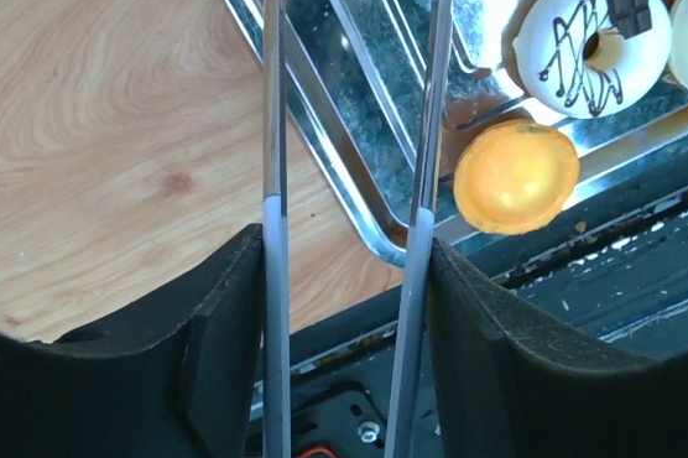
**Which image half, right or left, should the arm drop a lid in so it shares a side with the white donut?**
Right.

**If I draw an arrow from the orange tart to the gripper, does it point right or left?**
Left.

